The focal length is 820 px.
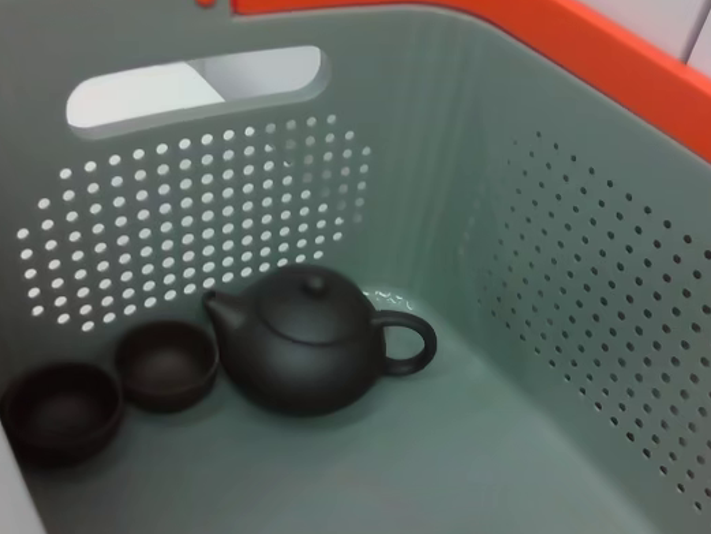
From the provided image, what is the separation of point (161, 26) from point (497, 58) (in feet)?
0.465

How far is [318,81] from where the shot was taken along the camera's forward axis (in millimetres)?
376

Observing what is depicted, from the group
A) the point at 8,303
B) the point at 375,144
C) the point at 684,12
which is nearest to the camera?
the point at 684,12

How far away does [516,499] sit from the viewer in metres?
0.380

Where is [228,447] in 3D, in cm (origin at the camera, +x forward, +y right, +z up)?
(38.1, -5.8, -8.3)

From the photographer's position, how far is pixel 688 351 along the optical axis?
1.083 ft

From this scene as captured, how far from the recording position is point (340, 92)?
37.9cm

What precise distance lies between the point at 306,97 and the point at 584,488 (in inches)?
8.83

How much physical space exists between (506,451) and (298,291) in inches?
5.05

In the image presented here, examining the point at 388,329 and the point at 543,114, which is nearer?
the point at 543,114

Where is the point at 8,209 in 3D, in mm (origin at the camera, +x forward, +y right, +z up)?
(323, -131, 22)

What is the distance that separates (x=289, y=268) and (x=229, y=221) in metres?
0.037

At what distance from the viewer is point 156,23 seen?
1.039ft

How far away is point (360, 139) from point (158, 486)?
0.183m

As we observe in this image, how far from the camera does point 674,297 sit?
0.327 m

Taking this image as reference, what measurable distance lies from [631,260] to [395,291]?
6.16 inches

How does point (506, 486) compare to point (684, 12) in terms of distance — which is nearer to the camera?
point (684, 12)

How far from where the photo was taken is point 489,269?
41.5 cm

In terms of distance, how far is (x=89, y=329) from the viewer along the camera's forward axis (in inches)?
15.04

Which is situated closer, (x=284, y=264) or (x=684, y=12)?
(x=684, y=12)

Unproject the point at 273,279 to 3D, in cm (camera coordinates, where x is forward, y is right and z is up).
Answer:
(39.8, -3.9, -0.6)

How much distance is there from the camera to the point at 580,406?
391 millimetres

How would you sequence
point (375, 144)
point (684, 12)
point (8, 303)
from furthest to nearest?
1. point (375, 144)
2. point (8, 303)
3. point (684, 12)
